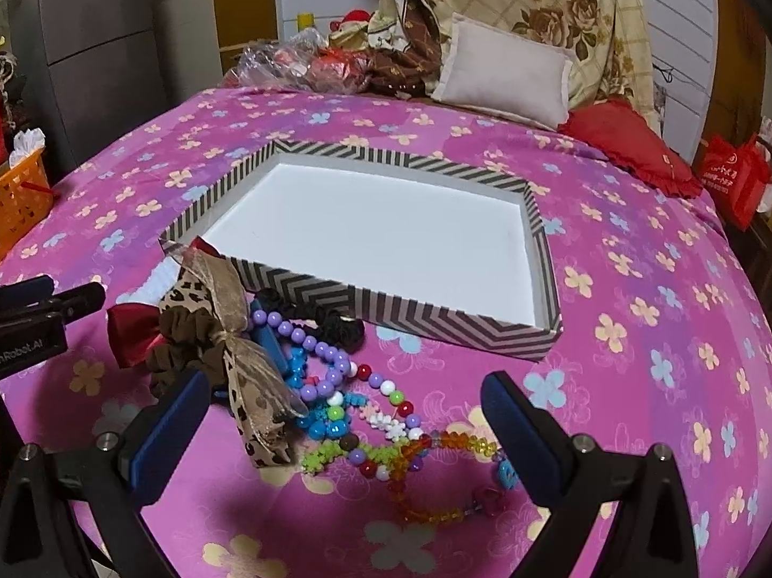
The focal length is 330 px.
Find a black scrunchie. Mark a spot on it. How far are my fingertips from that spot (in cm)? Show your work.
Where the fingertips would meet: pixel (345, 368), depth ≈ 12.9 cm
Black scrunchie: pixel (326, 319), depth ≈ 22.7 cm
Ahead = object depth - fingertip depth = 22.7 - 12.9 = 9.8 cm
Right of the fingertips ≈ -1.3 cm
Down from the fingertips ≈ -0.8 cm
Total distance = √(ahead² + right² + down²) = √(9.8² + (-1.3)² + (-0.8)²) = 9.9 cm
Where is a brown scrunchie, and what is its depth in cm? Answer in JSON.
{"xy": [187, 346], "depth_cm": 17.9}
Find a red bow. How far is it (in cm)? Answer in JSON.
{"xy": [136, 335], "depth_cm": 19.4}
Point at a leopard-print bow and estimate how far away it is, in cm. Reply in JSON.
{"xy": [246, 394], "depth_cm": 14.7}
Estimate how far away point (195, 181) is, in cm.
41.7
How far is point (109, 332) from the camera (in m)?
0.184
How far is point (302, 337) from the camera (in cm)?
20.5
